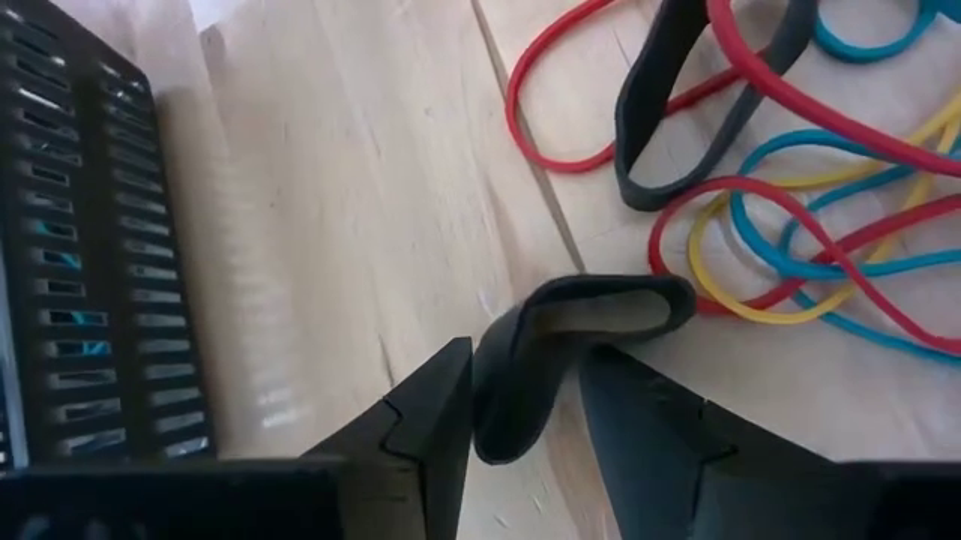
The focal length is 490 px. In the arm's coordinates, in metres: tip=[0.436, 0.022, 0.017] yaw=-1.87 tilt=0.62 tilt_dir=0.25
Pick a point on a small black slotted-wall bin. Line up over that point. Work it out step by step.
Small black slotted-wall bin: pixel (105, 399)
Spot straight below the gripper: (529, 359)
Gap right in the image ≈ -0.089 m
Gap up in the image ≈ -0.010 m
Image right, in the arm's axes = (cos(yaw), sin(yaw)) = (cos(-1.87), sin(-1.87)) = (-0.295, -0.956)
Image up, in the arm's axes = (-sin(yaw), cos(yaw)) = (0.956, -0.295)
Move = gap right × image right + gap up × image up = -0.089 × (-0.295, -0.956) + (-0.010) × (0.956, -0.295) = (0.017, 0.088) m
Goal = tip + move = (0.436, 0.022) + (0.017, 0.088) = (0.453, 0.110) m
Distance to move = √(0.017² + 0.088²) = 0.090 m
Lined up before moving (within 0.02 m)? 0.090 ≥ 0.02, so no
